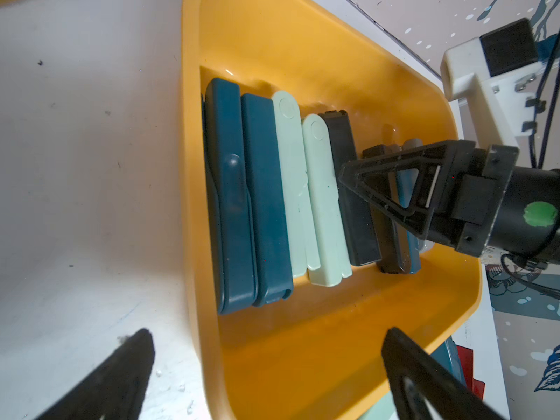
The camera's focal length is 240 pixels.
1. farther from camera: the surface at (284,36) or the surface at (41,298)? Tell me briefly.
The surface at (284,36) is the farther one.
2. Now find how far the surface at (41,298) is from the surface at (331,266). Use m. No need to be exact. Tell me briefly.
Roughly 0.18 metres in a straight line.
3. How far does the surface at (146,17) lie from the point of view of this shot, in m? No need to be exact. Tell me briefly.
Estimated at 0.16 metres.
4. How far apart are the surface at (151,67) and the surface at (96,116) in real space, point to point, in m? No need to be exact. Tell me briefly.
Straight line: 0.05 metres.
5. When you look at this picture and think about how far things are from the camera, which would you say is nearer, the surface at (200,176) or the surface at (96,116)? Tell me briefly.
The surface at (200,176) is nearer the lens.
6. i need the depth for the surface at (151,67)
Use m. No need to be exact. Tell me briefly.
Roughly 0.16 metres.
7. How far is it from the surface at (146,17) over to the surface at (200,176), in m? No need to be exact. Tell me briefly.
Close to 0.15 metres.
